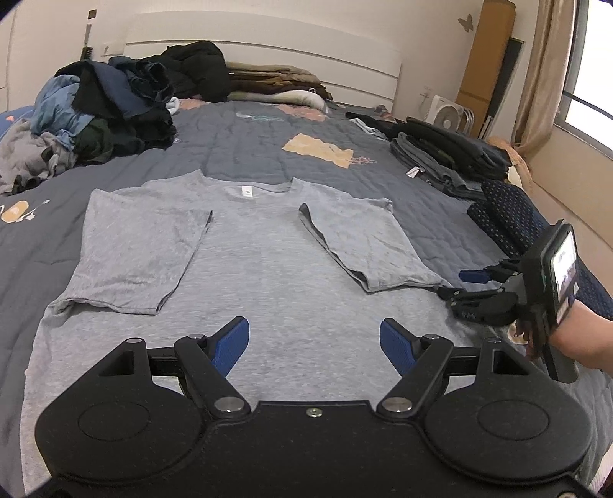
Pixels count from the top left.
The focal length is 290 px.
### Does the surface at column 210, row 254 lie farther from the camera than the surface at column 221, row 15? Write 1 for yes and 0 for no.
0

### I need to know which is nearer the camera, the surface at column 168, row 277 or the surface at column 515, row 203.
The surface at column 168, row 277

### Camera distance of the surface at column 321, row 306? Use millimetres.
About 295 millimeters

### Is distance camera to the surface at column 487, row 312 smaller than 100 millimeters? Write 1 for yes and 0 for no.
0

